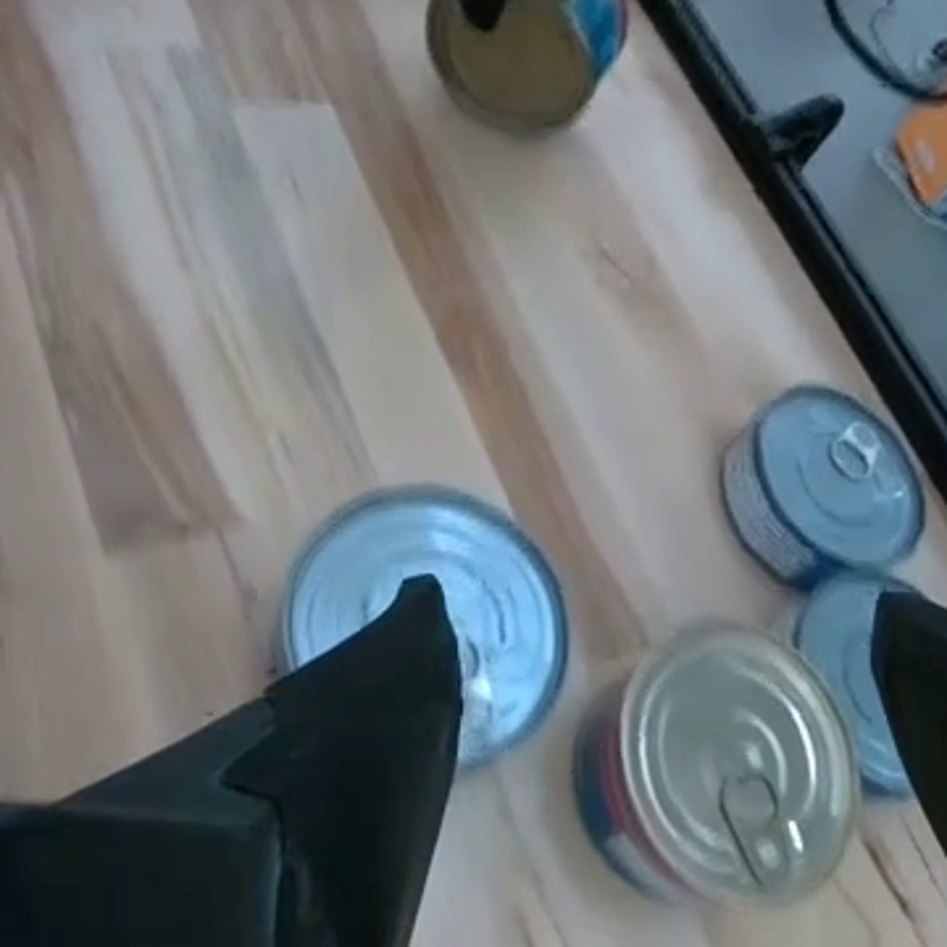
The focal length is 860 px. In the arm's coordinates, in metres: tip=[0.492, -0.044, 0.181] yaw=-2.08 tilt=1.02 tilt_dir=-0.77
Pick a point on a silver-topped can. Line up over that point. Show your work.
Silver-topped can: at (716, 793)
Going straight down, the gripper lands at: (394, 864)
Gap right in the image ≈ 0.085 m
Gap up in the image ≈ 0.020 m
Image right, in the arm's axes = (cos(yaw), sin(yaw)) = (cos(-2.08), sin(-2.08)) = (-0.487, -0.873)
Image up, in the arm's axes = (-sin(yaw), cos(yaw)) = (0.873, -0.487)
Move = gap right × image right + gap up × image up = 0.085 × (-0.487, -0.873) + 0.020 × (0.873, -0.487) = (-0.024, -0.084) m
Target = tip + move = (0.492, -0.044) + (-0.024, -0.084) = (0.468, -0.128) m
Length of the move = √((-0.024)² + (-0.084)²) = 0.087 m
Lined up before moving (within 0.02 m)? 0.087 ≥ 0.02, so no
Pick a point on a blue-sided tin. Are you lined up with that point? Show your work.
Blue-sided tin: at (524, 64)
Going straight down, the gripper lands at: (394, 864)
Gap right in the image ≈ -0.002 m
Gap up in the image ≈ 0.329 m
Image right, in the arm's axes = (cos(yaw), sin(yaw)) = (cos(-2.08), sin(-2.08)) = (-0.487, -0.873)
Image up, in the arm's axes = (-sin(yaw), cos(yaw)) = (0.873, -0.487)
Move = gap right × image right + gap up × image up = -0.002 × (-0.487, -0.873) + 0.329 × (0.873, -0.487) = (0.288, -0.158) m
Target = tip + move = (0.492, -0.044) + (0.288, -0.158) = (0.780, -0.202) m
Length of the move = √(0.288² + (-0.158)²) = 0.328 m
Lined up (within 0.02 m)? 0.328 ≥ 0.02, so no
